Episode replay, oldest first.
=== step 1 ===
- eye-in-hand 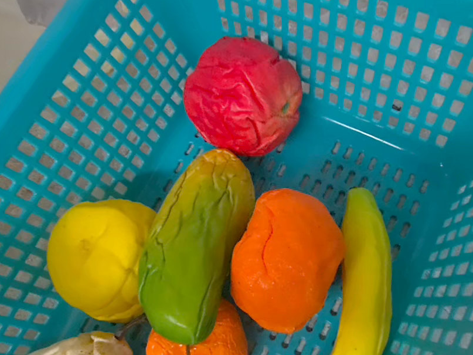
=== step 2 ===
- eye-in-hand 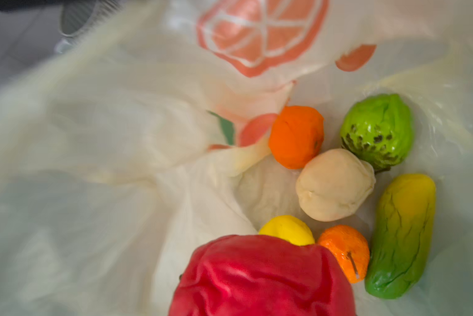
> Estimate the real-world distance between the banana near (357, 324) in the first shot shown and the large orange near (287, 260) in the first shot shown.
about 2.0 in
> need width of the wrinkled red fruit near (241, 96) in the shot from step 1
about 2.7 in
